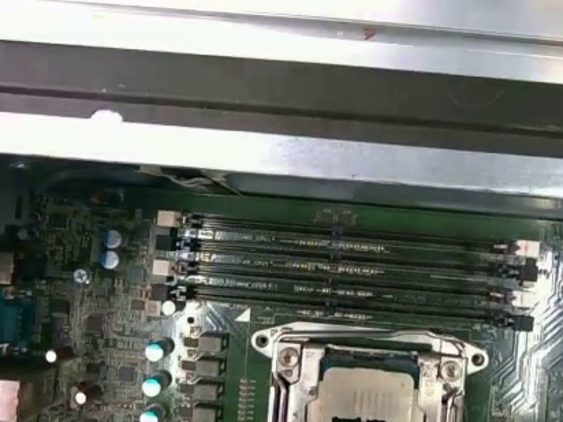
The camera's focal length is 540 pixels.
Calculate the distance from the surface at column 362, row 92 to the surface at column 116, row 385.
203 mm
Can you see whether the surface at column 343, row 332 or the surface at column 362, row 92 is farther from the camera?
The surface at column 343, row 332
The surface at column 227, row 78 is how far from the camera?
92 mm
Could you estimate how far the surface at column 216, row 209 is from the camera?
244 mm
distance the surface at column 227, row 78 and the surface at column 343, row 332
164 mm
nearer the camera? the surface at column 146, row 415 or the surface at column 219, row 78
The surface at column 219, row 78
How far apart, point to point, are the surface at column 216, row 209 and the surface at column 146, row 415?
94 mm
